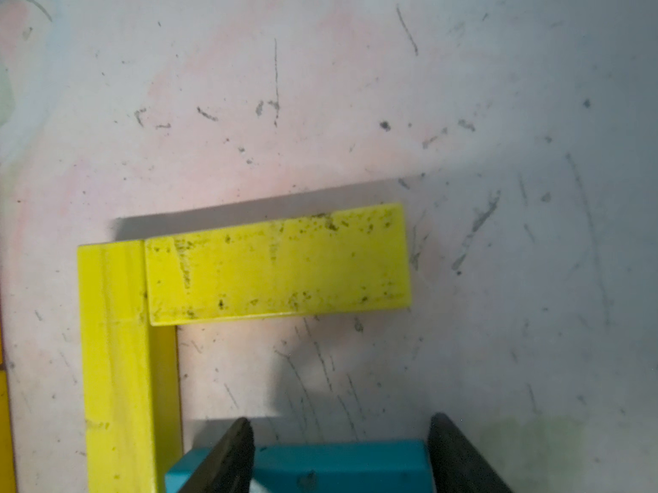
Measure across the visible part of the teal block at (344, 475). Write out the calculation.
True size ≈ 5.8 cm
Edges: (253, 475), (431, 475)
Size in pixels = 431 - 253 = 178 px
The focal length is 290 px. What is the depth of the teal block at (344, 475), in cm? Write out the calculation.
Depth = focal length * true size / size in pixels = 290 * 5.8 / 178 = 9.4 cm
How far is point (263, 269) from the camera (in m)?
0.094
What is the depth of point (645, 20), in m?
0.087
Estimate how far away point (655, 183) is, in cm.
8.6
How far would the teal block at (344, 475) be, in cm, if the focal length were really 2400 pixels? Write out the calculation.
Depth = focal length * true size / size in pixels = 2400 * 5.8 / 178 = 78.2 cm
